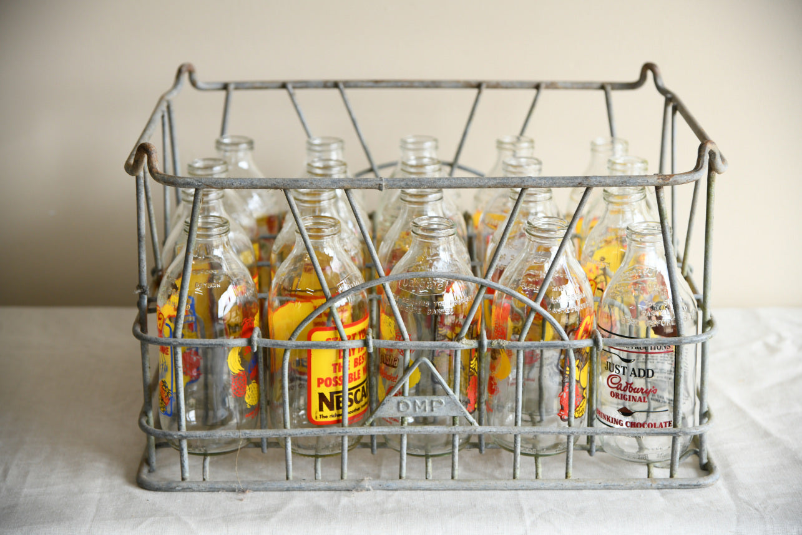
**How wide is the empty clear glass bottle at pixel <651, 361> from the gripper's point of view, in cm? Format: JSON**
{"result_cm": 6.7}

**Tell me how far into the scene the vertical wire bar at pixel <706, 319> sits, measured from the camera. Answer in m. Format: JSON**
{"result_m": 0.837}

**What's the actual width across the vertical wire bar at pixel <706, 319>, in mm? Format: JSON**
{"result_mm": 5}

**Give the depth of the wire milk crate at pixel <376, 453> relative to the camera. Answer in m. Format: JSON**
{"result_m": 0.891}

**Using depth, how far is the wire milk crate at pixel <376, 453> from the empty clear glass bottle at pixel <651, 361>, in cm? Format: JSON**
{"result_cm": 21.9}

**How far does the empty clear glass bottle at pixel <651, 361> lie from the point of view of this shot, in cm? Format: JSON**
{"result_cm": 85.5}

